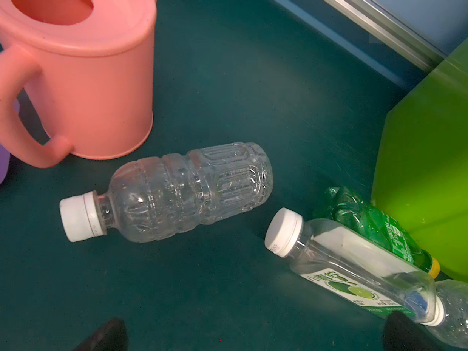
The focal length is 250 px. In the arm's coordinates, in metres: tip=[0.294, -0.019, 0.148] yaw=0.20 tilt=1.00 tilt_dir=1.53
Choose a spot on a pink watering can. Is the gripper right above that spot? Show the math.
Pink watering can: at (67, 3)
Where the gripper would land: (189, 324)
Offset right in the picture ~ -0.116 m
Offset up in the picture ~ 0.174 m
Picture right, in the arm's axes = (cos(yaw), sin(yaw)) = (cos(0.20), sin(0.20)) = (0.980, 0.199)
Picture up, in the arm's axes = (-sin(yaw), cos(yaw)) = (-0.199, 0.980)
Move = offset right * picture right + offset up * picture up = -0.116 * (0.980, 0.199) + 0.174 * (-0.199, 0.980) = (-0.148, 0.147) m
Target = tip + move = (0.294, -0.019) + (-0.148, 0.147) = (0.146, 0.128) m
Length of the move = sqrt((-0.148)**2 + 0.147**2) = 0.209 m
Lined up (within 0.02 m)? 0.209 >= 0.02, so no
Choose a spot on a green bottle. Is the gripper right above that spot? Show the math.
Green bottle: at (342, 207)
Where the gripper would land: (189, 324)
Offset right in the picture ~ 0.131 m
Offset up in the picture ~ 0.095 m
Picture right, in the arm's axes = (cos(yaw), sin(yaw)) = (cos(0.20), sin(0.20)) = (0.980, 0.199)
Picture up, in the arm's axes = (-sin(yaw), cos(yaw)) = (-0.199, 0.980)
Move = offset right * picture right + offset up * picture up = 0.131 * (0.980, 0.199) + 0.095 * (-0.199, 0.980) = (0.109, 0.119) m
Target = tip + move = (0.294, -0.019) + (0.109, 0.119) = (0.403, 0.100) m
Length of the move = sqrt(0.109**2 + 0.119**2) = 0.161 m
Lined up (within 0.02 m)? 0.161 >= 0.02, so no
